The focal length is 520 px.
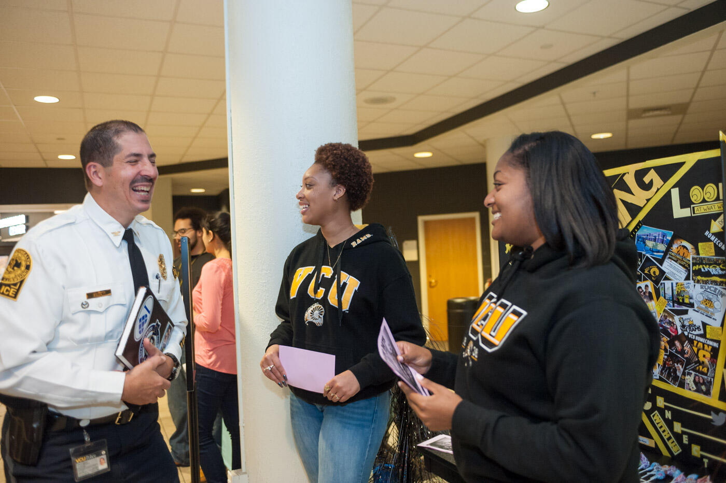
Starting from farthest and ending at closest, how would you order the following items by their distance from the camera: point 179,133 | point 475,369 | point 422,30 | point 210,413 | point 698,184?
point 179,133, point 422,30, point 210,413, point 698,184, point 475,369

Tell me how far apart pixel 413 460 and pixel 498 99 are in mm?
4615

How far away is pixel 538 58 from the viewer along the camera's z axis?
186 inches

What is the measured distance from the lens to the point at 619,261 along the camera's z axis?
1.01 meters

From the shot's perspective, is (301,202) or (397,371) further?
(301,202)

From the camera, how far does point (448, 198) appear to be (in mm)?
9492

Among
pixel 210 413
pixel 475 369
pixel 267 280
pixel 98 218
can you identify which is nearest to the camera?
pixel 475 369

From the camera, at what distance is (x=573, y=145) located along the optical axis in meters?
1.05

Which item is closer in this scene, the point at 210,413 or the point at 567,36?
the point at 210,413

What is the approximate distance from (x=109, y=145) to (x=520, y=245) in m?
1.17

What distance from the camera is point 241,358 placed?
2205 mm

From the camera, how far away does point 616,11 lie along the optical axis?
3.84 meters

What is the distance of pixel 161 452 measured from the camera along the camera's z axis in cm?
153

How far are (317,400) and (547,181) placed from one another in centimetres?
103

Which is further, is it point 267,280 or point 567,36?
point 567,36

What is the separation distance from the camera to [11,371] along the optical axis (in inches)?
48.6

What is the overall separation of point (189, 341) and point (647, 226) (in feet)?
6.05

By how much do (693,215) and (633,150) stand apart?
24.1 ft

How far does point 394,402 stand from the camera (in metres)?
2.31

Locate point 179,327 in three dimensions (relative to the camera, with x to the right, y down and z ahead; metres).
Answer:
(-0.63, 0.30, 1.79)

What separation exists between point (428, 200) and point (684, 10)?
5.95 m

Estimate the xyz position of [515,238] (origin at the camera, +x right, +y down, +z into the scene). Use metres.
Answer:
(0.33, -0.01, 1.12)

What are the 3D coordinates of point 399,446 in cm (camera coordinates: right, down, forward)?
(16, 90, 229)
